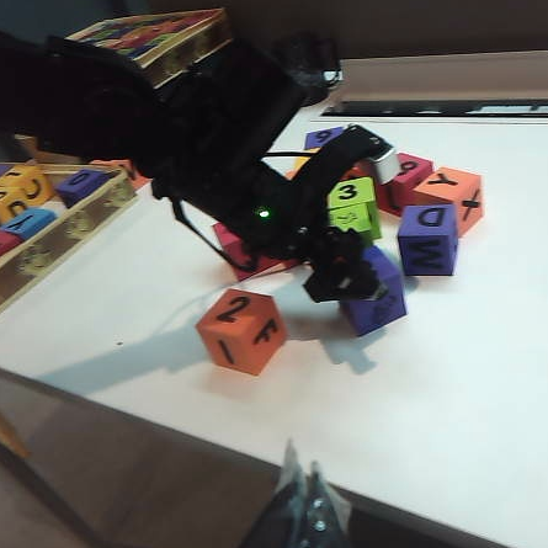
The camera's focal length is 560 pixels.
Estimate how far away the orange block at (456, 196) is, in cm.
59.4
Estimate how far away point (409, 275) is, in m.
0.553
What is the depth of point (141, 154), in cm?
35.7
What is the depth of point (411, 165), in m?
0.621
